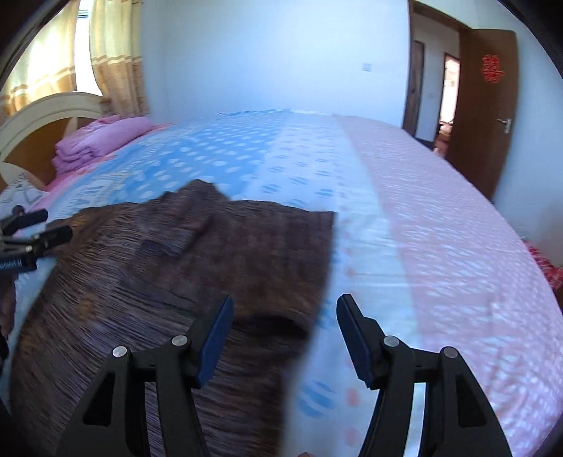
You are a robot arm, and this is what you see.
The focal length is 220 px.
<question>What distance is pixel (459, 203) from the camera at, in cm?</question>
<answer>33.0 centimetres</answer>
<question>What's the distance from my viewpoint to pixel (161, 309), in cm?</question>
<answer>17.2 centimetres</answer>
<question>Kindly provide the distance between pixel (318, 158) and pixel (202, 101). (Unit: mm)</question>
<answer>2044 millimetres</answer>
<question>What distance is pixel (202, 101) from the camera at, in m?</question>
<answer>1.763 metres</answer>
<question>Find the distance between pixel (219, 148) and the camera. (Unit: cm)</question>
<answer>54.8 centimetres</answer>
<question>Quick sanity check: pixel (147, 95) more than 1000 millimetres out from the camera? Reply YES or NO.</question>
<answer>YES</answer>
